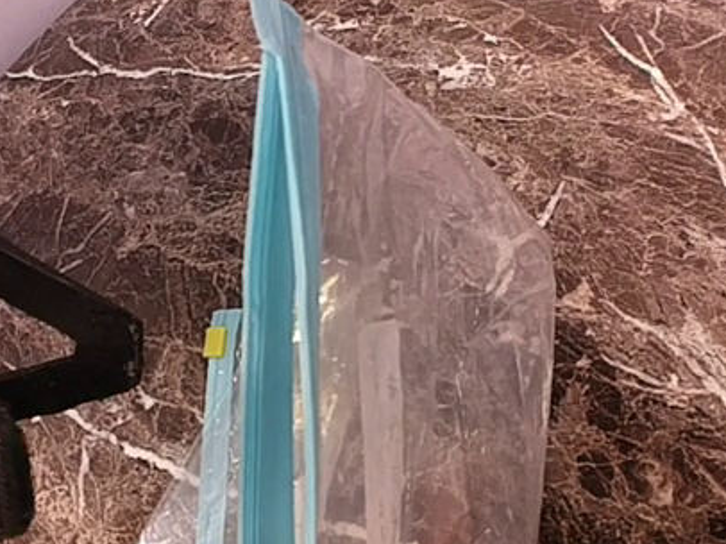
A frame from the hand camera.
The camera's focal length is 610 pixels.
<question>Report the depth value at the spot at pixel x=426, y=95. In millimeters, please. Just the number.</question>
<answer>330</answer>
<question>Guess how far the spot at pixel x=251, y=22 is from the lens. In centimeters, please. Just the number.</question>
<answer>40.6</answer>
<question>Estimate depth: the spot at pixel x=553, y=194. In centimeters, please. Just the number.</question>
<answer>28.2</answer>
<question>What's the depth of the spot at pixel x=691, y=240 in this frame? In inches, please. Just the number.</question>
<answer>10.0</answer>
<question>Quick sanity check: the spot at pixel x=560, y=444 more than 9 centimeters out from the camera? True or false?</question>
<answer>True.</answer>
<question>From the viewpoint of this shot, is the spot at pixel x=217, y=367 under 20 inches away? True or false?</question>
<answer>True.</answer>
